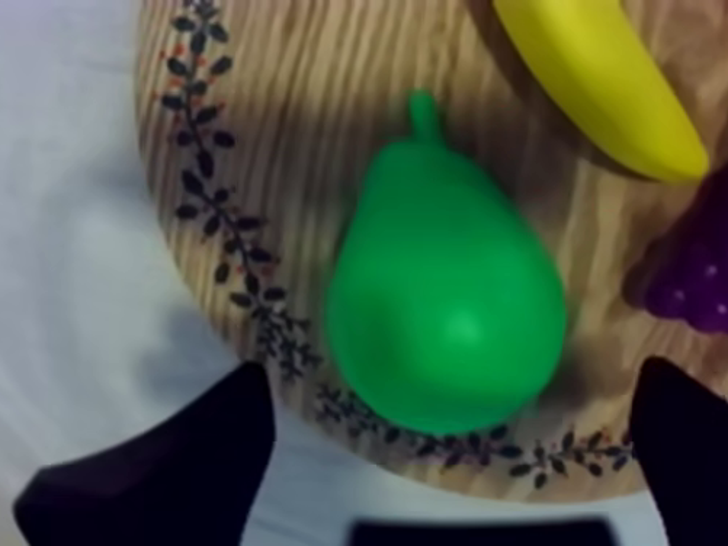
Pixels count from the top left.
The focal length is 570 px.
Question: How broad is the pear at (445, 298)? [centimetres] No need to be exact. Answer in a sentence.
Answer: The width across the pear at (445, 298) works out to 7 centimeters.

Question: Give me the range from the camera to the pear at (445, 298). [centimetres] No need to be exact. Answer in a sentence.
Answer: The distance between the lens and the pear at (445, 298) is 14 centimeters.

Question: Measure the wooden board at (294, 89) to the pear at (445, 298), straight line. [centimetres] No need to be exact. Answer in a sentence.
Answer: The real-world distance between the wooden board at (294, 89) and the pear at (445, 298) is approximately 9 centimeters.

